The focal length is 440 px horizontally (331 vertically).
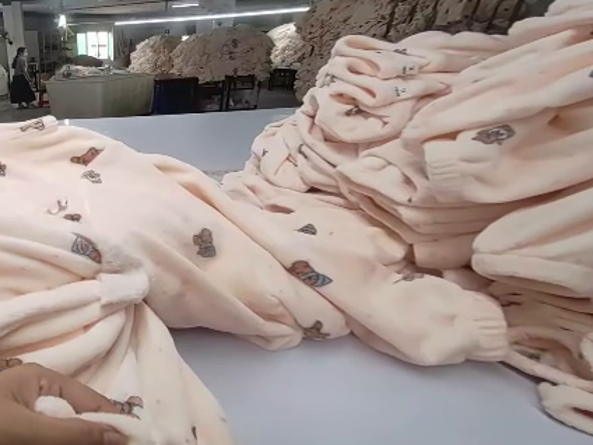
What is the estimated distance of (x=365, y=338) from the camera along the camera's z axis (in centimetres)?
62.8

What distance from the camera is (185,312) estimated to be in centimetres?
47.5

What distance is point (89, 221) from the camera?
0.398 metres

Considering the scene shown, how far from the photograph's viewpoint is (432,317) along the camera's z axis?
0.622m

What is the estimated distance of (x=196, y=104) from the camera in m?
7.096

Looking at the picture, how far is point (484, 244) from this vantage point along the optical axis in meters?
0.613

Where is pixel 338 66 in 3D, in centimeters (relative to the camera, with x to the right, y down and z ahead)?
(7.1, -35.5, 90.3)

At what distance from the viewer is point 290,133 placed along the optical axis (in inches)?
41.88

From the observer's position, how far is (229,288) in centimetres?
50.8

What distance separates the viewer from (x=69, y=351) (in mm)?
262
